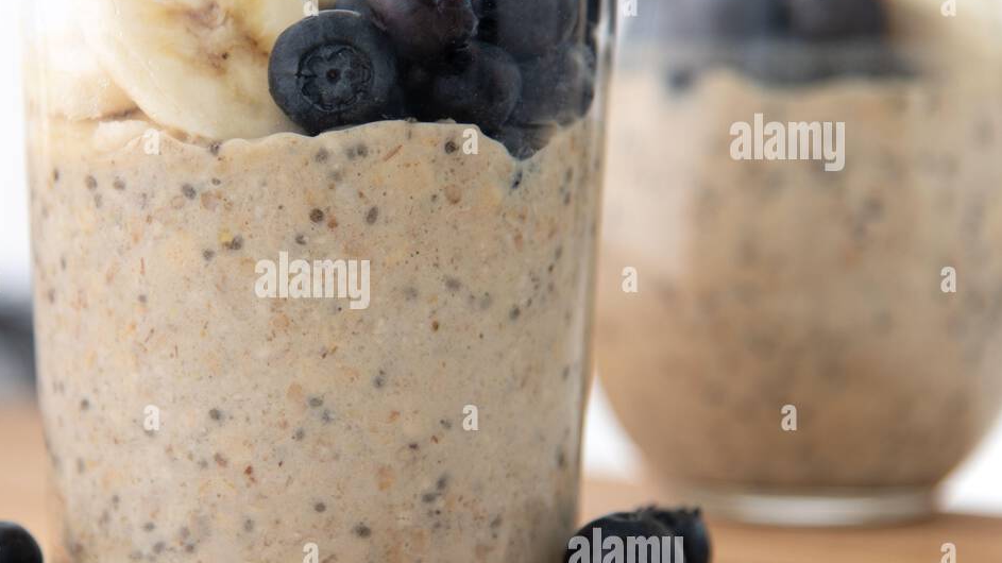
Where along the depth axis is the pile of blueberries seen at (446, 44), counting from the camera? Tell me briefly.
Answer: 37.8 centimeters.
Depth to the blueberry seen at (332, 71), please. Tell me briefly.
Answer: Somewhere near 37.4 centimeters.
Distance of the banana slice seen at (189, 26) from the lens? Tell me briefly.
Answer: Estimated at 38.2 centimeters.
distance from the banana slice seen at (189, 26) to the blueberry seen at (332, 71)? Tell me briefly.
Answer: Straight line: 2.1 centimeters.
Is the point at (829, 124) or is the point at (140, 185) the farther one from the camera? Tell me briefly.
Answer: The point at (829, 124), it's more distant.
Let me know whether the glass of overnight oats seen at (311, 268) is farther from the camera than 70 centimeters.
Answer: Nope
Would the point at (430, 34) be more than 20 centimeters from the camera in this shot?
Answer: Yep
